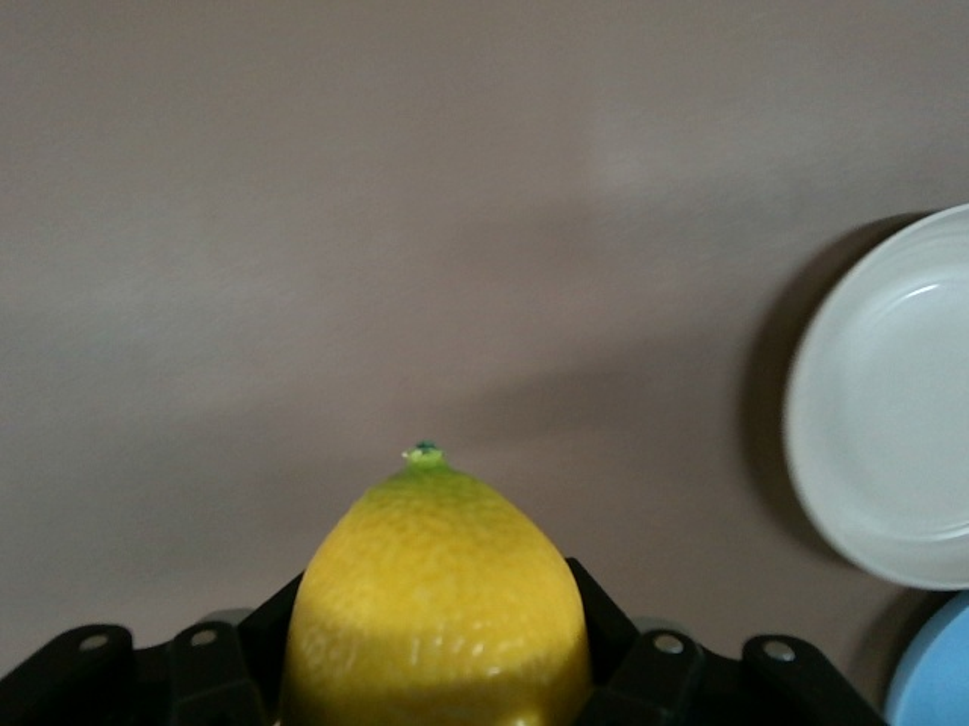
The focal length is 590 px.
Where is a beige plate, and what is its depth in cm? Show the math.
Location: (894, 400)
Edge pixels: (875, 248), (875, 575)
Apparent span = 575 − 248 = 327 px
Physical span ≈ 16.6 cm
Depth = focal length × physical span ÷ apparent span = 590 × 16.6 ÷ 327 = 30.0 cm
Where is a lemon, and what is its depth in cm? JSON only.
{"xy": [436, 607], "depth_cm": 9.8}
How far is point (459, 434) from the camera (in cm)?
29.7
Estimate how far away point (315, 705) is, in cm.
9.5
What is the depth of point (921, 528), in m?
0.307
